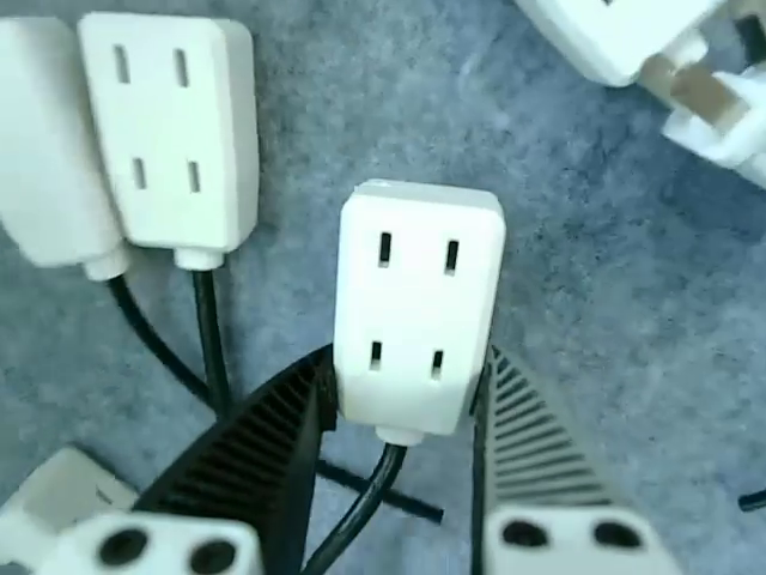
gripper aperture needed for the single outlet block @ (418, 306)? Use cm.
3.2 centimetres
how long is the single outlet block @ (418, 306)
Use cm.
6.0 centimetres
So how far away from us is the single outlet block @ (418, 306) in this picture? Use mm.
109 millimetres
